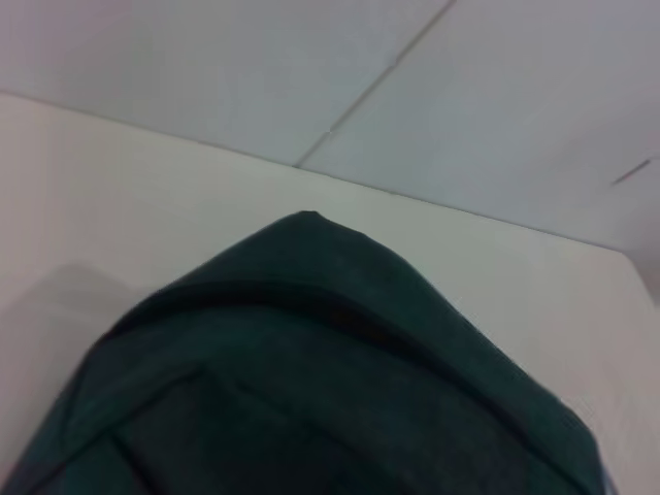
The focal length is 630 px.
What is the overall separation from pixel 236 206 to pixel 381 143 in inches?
5.77

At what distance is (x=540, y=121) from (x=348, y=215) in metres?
0.19

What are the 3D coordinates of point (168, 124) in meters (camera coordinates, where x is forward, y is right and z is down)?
(0.468, -0.115, -0.094)

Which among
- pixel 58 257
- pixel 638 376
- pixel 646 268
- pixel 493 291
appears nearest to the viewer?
pixel 58 257

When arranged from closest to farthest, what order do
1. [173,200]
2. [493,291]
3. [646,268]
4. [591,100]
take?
[173,200], [591,100], [493,291], [646,268]

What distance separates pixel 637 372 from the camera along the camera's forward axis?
0.76 m

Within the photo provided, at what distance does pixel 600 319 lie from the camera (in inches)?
30.26

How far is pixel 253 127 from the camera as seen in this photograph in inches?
19.36

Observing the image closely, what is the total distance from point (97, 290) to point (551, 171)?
0.48m

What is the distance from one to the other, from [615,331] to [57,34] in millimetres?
688

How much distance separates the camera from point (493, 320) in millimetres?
623

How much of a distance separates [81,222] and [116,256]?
0.03 meters

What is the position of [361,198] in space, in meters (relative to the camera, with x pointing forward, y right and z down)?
(0.587, 0.035, -0.049)

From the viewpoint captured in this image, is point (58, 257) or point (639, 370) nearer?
point (58, 257)

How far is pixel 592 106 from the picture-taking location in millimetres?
569

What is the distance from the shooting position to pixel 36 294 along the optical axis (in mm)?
349

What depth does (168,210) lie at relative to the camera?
1.439 ft

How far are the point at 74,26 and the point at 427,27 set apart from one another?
23.1cm

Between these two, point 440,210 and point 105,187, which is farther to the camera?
point 440,210

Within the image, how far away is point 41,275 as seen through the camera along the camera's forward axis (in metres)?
0.36

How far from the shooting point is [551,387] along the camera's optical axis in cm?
62.4

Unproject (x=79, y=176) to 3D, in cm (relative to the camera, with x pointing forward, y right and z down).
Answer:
(40.8, -15.7, -4.8)

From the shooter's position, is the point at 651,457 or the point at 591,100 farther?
the point at 651,457
